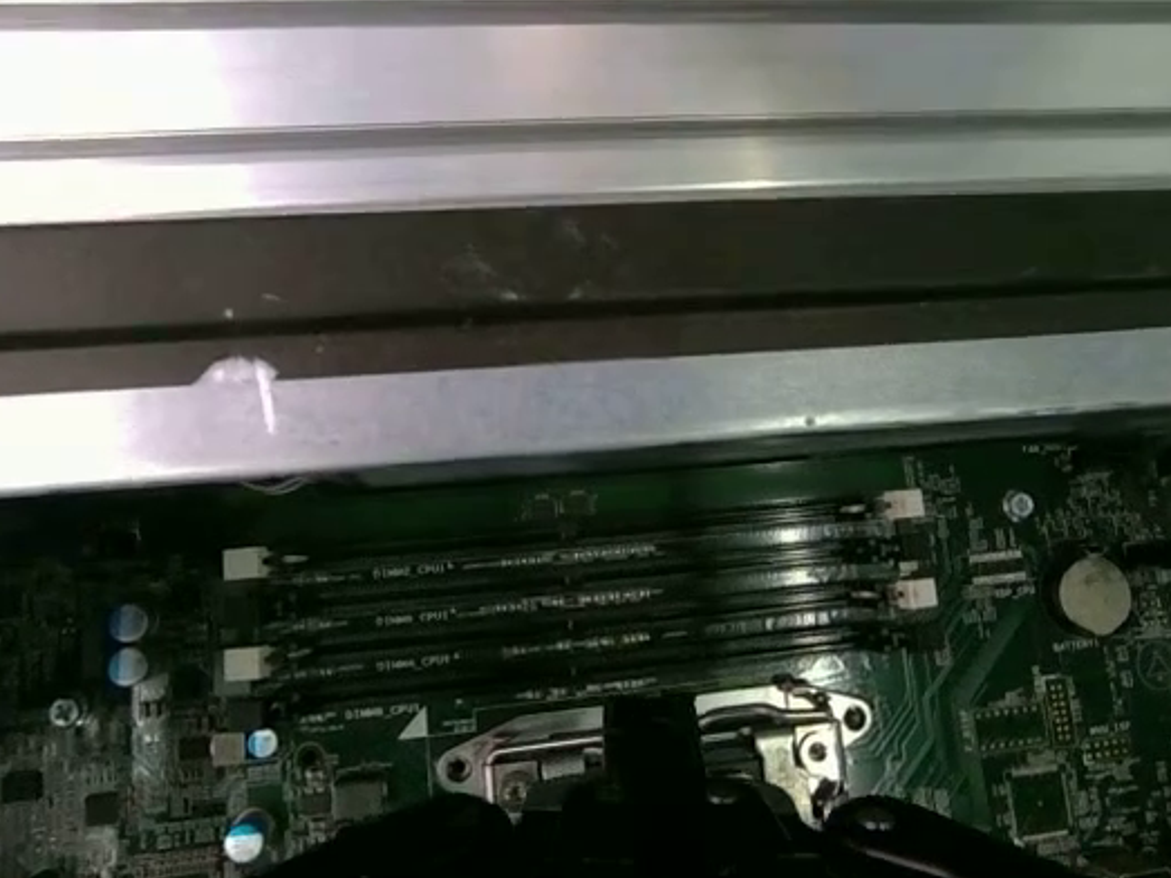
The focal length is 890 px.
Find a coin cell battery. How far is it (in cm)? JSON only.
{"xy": [1095, 592], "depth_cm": 22.4}
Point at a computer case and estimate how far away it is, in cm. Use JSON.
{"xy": [598, 285], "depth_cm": 6.5}
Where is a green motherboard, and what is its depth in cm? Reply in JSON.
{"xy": [1044, 733], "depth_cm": 22.1}
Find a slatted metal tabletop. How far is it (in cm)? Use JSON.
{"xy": [598, 81], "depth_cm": 26.1}
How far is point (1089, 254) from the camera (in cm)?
7.2
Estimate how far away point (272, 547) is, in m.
0.195
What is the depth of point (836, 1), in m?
0.277
